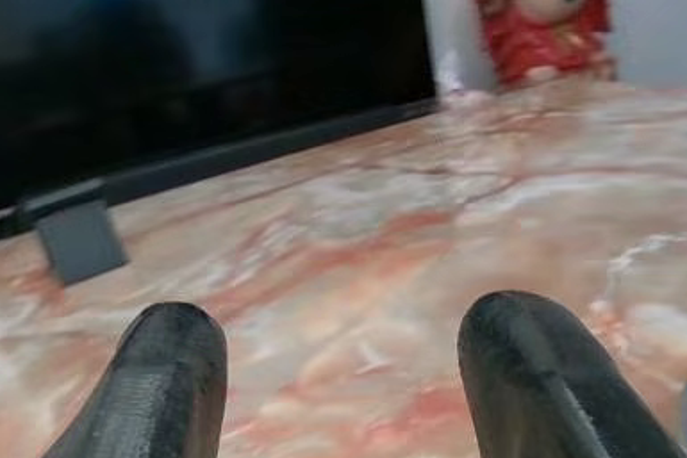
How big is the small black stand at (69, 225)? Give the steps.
True size ~ 8.4 cm
Endpoints: (58, 191), (88, 279)
Size in the image = sqrt((88 - 58)**2 + (279 - 191)**2) = 93 px
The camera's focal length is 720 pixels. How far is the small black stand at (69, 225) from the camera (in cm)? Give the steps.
Distance = focal length * true size / size in the image = 720 * 8.4 / 93 = 65.0 cm
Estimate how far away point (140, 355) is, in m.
0.09
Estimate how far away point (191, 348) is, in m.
0.09
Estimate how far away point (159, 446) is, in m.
0.07
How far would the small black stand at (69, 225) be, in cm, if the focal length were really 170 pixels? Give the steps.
Distance = focal length * true size / size in the image = 170 * 8.4 / 93 = 15.4 cm
